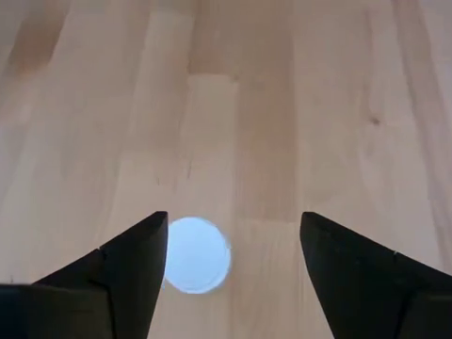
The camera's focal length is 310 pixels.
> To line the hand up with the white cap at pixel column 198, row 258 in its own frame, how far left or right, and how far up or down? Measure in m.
left: 0.010 metres, down: 0.035 metres
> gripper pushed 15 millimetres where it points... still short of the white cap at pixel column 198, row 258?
yes
